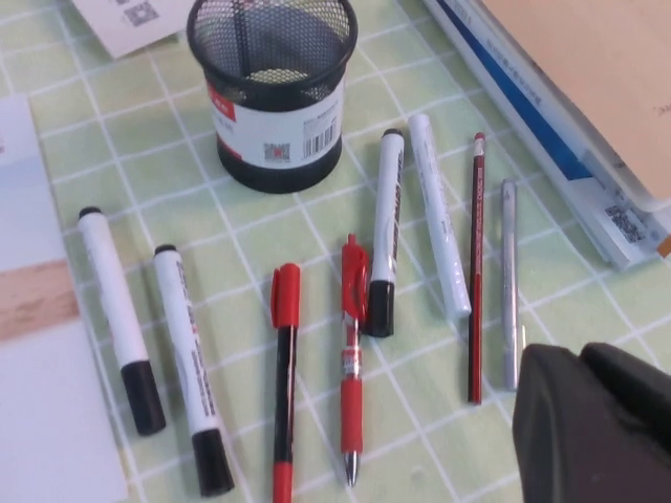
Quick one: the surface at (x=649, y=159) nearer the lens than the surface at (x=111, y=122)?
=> Yes.
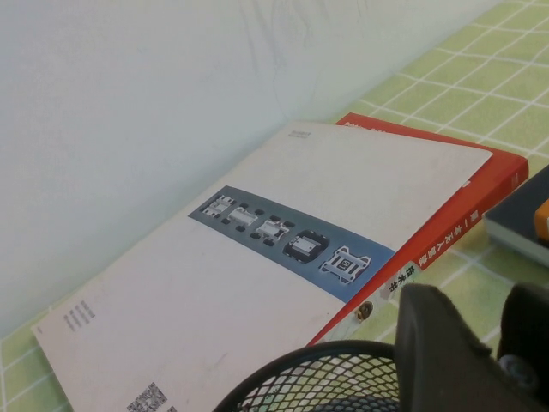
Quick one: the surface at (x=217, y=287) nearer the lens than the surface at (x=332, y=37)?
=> Yes.
